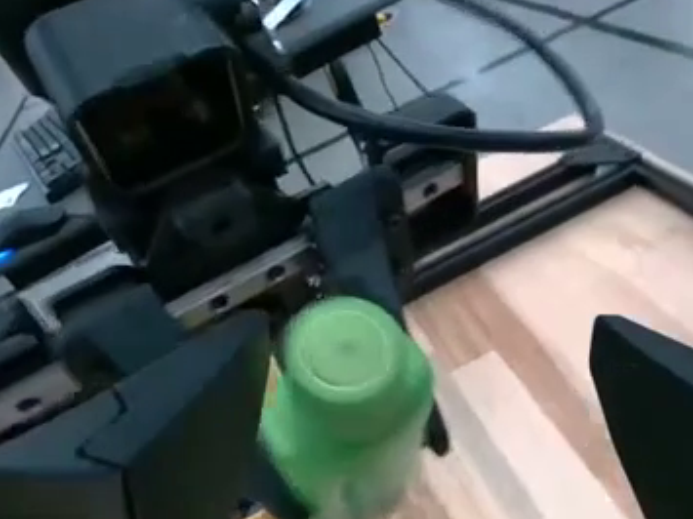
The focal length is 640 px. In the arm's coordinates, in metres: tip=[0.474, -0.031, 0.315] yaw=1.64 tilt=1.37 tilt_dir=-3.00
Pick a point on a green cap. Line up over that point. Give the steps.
Green cap: at (344, 379)
Spot straight below the gripper: below the image
Error right in the image ≈ -0.017 m
Error up in the image ≈ -0.002 m
Image right, in the arm's axes = (cos(yaw), sin(yaw)) = (cos(1.64), sin(1.64)) = (-0.069, 0.998)
Image up, in the arm's axes = (-sin(yaw), cos(yaw)) = (-0.998, -0.069)
Move = error right × image right + error up × image up = -0.017 × (-0.069, 0.998) + (-0.002) × (-0.998, -0.069) = (0.003, -0.017) m
New position = tip + move = (0.474, -0.031) + (0.003, -0.017) = (0.477, -0.048) m
Length of the move = √(0.003² + (-0.017)²) = 0.017 m
Already lined up (within 0.02 m)? 0.017 < 0.02, so yes
